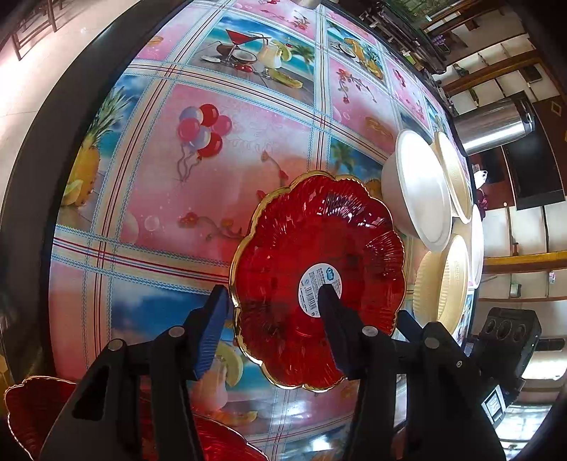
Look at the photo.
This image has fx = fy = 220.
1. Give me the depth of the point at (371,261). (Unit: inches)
7.3 inches or so.
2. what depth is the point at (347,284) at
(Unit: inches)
About 7.0 inches.
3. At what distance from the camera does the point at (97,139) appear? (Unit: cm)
That's 10.4 centimeters.
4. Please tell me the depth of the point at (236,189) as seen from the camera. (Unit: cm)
Roughly 14.6 centimeters from the viewpoint.
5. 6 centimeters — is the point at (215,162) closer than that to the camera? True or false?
False.
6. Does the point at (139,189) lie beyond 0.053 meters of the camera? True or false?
True.
